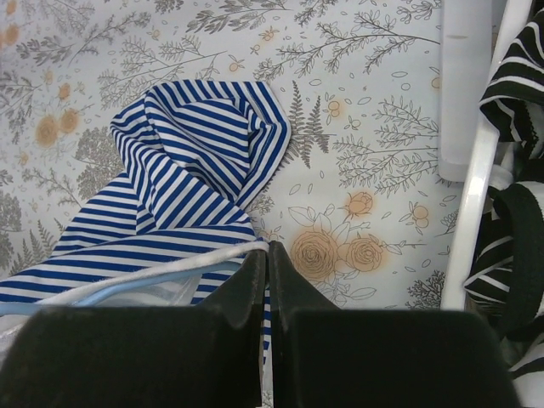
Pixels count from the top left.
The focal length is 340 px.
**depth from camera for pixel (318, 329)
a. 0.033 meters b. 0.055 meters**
a

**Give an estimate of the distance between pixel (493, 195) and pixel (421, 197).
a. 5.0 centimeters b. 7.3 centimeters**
b

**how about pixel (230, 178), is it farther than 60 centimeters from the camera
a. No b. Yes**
a

